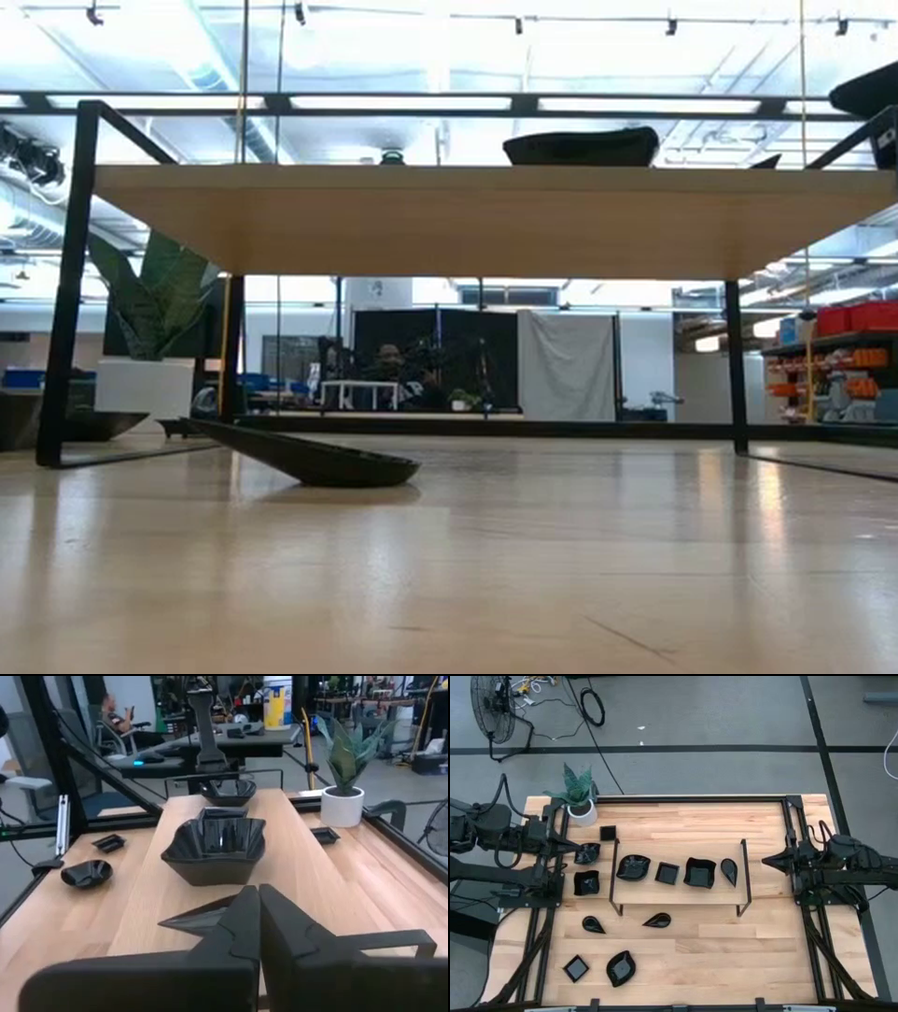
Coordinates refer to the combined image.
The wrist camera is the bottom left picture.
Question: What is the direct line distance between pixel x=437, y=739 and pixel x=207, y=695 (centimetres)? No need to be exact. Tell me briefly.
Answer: The distance separating pixel x=437, y=739 and pixel x=207, y=695 is roughly 431 cm.

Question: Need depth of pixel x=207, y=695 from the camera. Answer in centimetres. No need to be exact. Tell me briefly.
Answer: The camera is separated from pixel x=207, y=695 by 81 cm.

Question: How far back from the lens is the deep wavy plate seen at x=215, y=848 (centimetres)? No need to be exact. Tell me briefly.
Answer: The depth of the deep wavy plate seen at x=215, y=848 is 29 cm.

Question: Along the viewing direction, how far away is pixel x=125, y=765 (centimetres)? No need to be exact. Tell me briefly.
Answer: Seen from the camera, pixel x=125, y=765 lies at a depth of 122 cm.

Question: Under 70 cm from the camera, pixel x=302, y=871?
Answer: Yes.

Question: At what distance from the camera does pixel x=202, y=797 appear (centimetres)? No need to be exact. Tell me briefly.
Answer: The estimated depth of pixel x=202, y=797 from the camera is 51 cm.

